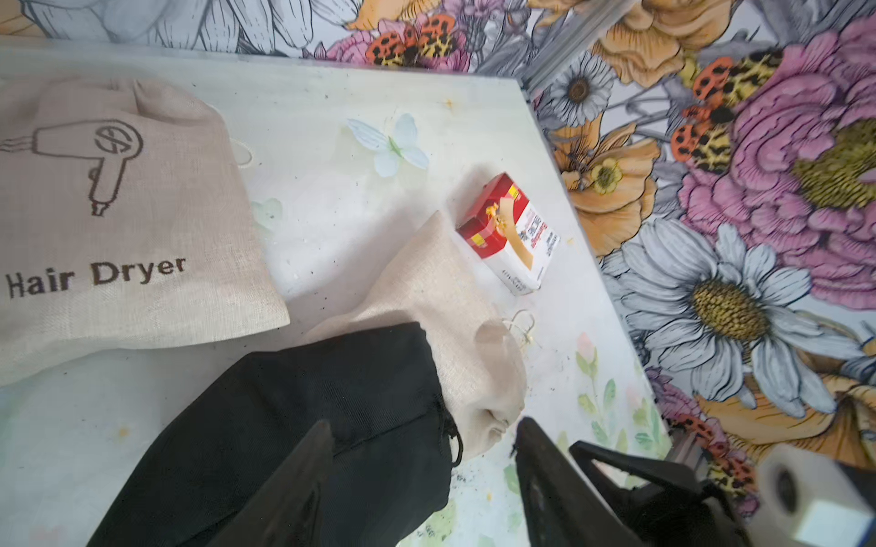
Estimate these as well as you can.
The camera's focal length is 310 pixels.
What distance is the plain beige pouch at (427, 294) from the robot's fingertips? Looks like 205 mm.
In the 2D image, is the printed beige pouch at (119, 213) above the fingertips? Yes.
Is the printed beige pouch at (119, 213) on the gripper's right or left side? The printed beige pouch at (119, 213)? left.
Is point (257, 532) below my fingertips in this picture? Yes.
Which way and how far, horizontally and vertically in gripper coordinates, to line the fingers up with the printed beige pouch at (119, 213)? You'd move 199 mm to the left and 27 mm up.
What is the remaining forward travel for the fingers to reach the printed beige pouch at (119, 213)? About 128 mm, forward only.
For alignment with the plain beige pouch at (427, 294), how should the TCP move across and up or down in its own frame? The sideways and vertical offset from the gripper's axis to the plain beige pouch at (427, 294) is 1 mm to the left and 71 mm down.
